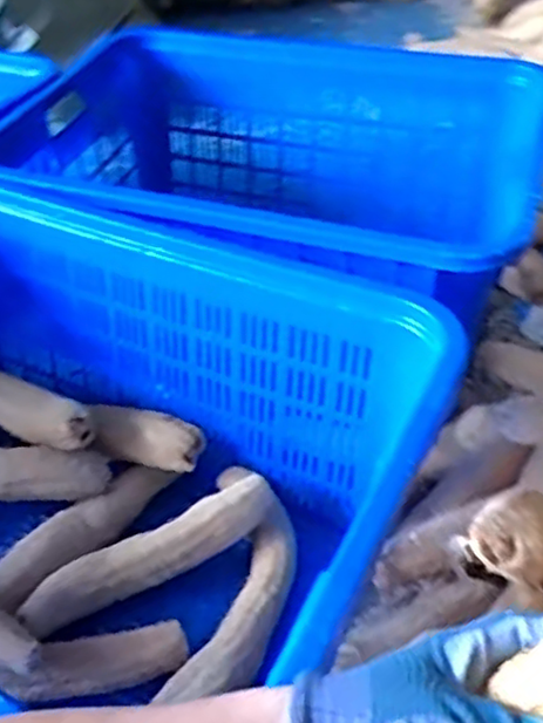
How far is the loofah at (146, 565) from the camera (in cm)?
99.8
